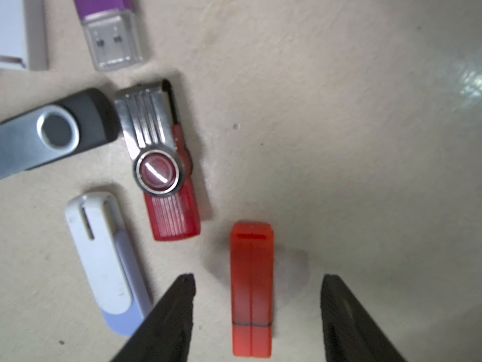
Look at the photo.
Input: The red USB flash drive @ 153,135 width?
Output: Approximately 20 mm.
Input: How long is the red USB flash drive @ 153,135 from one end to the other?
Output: Approximately 55 mm.
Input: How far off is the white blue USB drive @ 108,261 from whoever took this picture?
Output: Approximately 103 mm.
